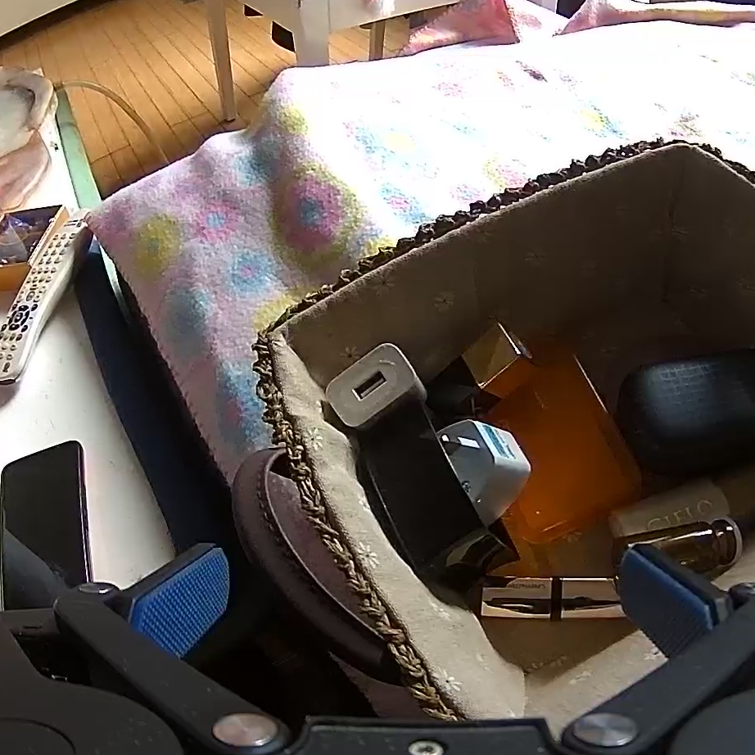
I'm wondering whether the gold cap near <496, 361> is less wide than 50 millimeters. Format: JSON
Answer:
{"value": true}
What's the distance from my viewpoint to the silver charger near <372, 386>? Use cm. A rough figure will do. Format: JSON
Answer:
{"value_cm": 22}
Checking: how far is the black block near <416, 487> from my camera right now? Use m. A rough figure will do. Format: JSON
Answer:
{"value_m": 0.21}
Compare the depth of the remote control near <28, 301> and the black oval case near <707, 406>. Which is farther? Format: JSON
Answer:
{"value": "remote control"}
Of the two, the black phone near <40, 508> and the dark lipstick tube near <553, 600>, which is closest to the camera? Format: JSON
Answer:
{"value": "dark lipstick tube"}
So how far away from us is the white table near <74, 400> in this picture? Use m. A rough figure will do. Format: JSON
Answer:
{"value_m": 0.40}
